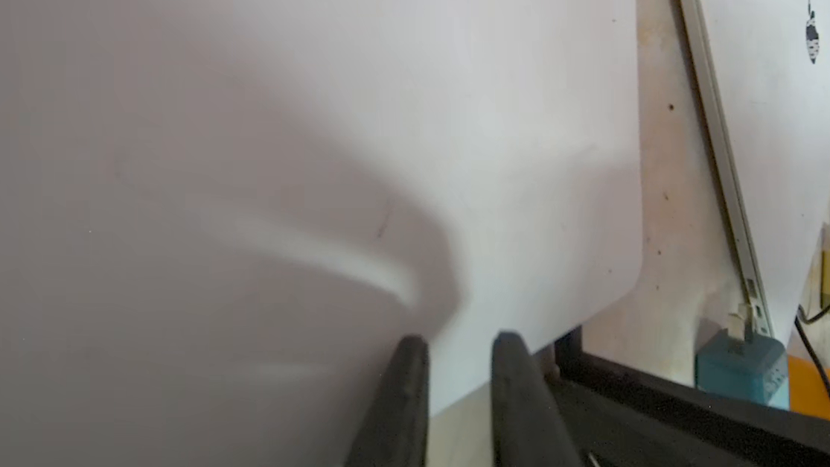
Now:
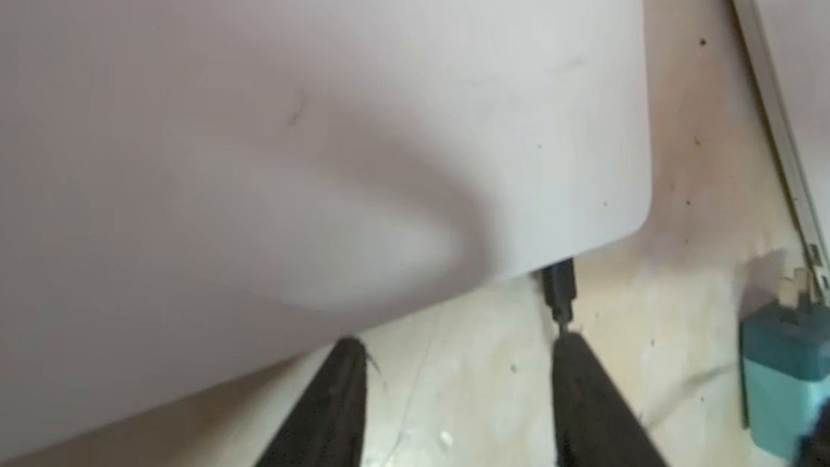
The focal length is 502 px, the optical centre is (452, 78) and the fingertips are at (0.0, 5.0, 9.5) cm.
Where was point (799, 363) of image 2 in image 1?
[746, 391]
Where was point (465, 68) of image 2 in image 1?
[509, 163]
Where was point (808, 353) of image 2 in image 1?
[753, 382]
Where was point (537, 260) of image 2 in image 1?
[560, 329]
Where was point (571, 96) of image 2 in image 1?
[586, 178]
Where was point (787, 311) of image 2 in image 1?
[734, 343]
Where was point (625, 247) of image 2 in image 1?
[617, 302]
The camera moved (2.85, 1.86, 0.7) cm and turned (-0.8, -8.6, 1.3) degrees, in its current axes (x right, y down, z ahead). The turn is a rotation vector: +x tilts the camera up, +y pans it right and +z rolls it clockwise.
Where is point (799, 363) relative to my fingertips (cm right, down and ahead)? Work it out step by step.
In image 1: (746, 391)
Lens distortion: small
With the camera's turn undone = (746, 391) rotated by (0.8, 8.6, -1.3) degrees = (863, 407)
Parallax in x = 863 - 799 = 64 px
Pixels from centre = 863 - 452 = 411 px
Depth = (focal length * move right - pixels from centre * move ahead) / parallax = (502 * 2.85 - 411 * 0.7) / 64 = (1430.7 - 287.7) / 64 = 1143 / 64 = 17.9 cm
Right of the camera ≈ 12.4 cm
Down from the camera ≈ 9.6 cm
Offset = (right, down, depth) - fingertips = (12.4, 9.6, 17.9) - (0.0, 5.0, 9.5) = (12.4, 4.6, 8.4) cm
Between the fingers? no
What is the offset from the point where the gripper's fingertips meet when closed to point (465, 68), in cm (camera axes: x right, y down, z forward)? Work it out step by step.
In image 1: (509, 163)
Lens distortion: small
With the camera's turn undone = (509, 163) rotated by (0.8, 8.6, -1.3) degrees = (589, 156)
Parallax in x = 589 - 465 = 124 px
Pixels from centre = 589 - 452 = 137 px
Depth = (focal length * move right - pixels from centre * move ahead) / parallax = (502 * 2.85 - 137 * 0.7) / 124 = (1430.7 - 95.9) / 124 = 1334.8 / 124 = 10.8 cm
Right of the camera = (x - centre x) * depth / focal length = (465 - 452) * 10.8 / 502 = 0.3 cm
Down from the camera = (y - centre y) * depth / focal length = (68 - 78) * 10.8 / 502 = -0.2 cm
Offset = (right, down, depth) - fingertips = (0.3, -0.2, 10.8) - (0.0, 5.0, 9.5) = (0.3, -5.2, 1.3) cm
Between the fingers? no
